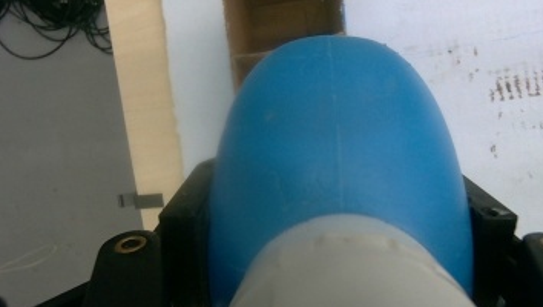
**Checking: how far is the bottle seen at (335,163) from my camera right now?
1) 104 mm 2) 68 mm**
2

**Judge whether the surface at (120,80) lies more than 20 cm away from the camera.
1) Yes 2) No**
1

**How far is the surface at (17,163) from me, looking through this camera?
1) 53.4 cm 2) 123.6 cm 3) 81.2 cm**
2

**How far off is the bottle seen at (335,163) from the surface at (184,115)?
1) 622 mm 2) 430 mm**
2

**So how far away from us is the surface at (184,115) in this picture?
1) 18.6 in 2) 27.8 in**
1

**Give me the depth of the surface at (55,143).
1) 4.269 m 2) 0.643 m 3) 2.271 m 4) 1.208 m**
4

